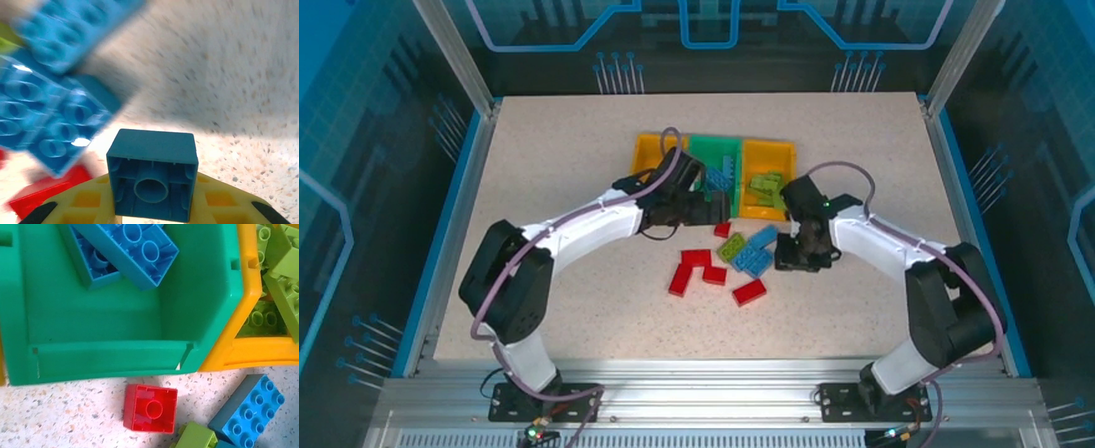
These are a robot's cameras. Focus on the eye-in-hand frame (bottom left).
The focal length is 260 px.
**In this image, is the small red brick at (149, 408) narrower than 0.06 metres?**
yes

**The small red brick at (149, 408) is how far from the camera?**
About 183 millimetres.

